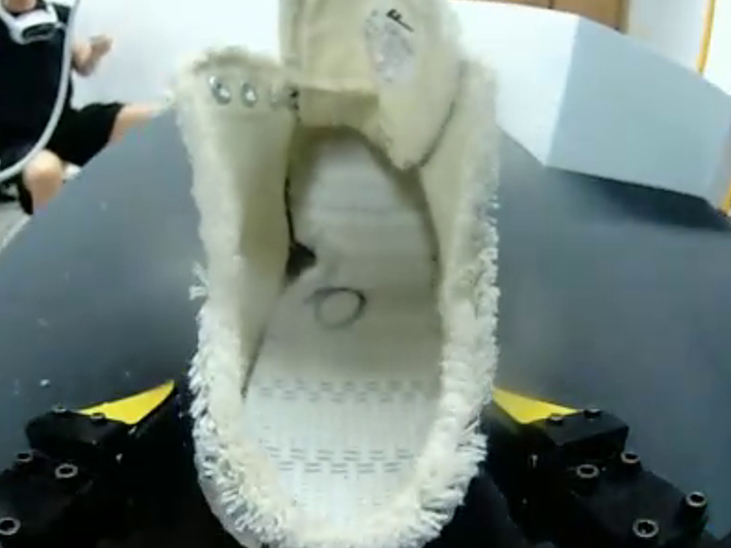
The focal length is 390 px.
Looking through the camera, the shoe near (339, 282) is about 0.160 meters away.
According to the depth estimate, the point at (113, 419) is 0.072 meters from the camera.
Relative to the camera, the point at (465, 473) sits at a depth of 0.069 meters.
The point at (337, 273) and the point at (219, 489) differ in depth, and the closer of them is the point at (219, 489).
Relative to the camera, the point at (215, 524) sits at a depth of 0.088 meters.
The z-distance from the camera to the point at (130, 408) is 0.082 meters.
